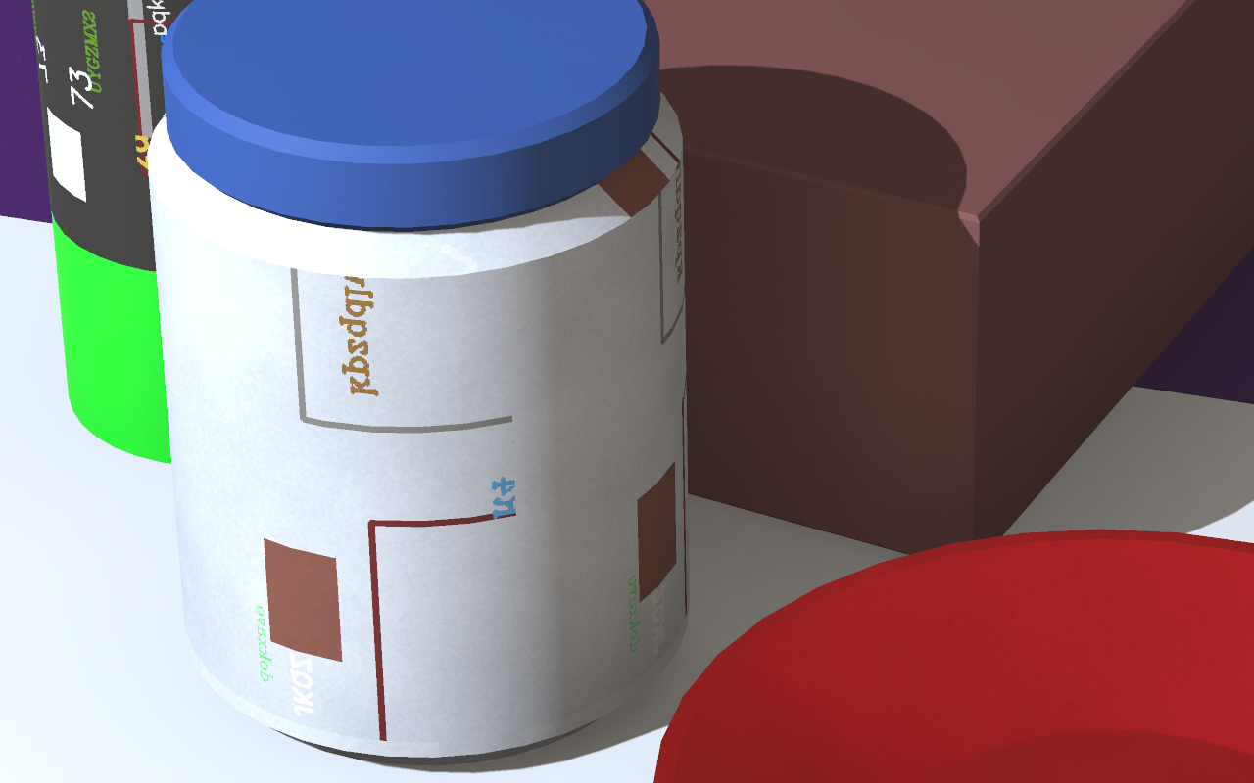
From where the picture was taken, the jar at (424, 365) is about 75 cm away.
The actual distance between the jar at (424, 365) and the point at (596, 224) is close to 3 cm.
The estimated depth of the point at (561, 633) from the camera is 79 cm.
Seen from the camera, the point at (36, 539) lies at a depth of 86 cm.
